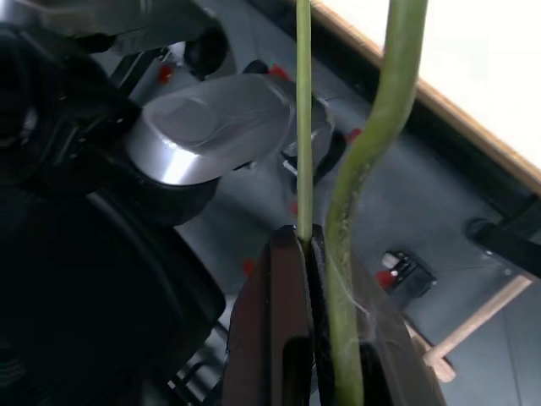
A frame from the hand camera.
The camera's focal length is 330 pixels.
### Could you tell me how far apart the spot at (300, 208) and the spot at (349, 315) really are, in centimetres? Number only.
3.5

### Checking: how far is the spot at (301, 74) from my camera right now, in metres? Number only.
0.090

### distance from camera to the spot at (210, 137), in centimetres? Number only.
27.9

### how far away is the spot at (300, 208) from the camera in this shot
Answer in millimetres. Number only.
89

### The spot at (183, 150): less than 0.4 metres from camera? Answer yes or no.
Yes

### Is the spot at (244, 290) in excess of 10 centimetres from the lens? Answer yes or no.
No

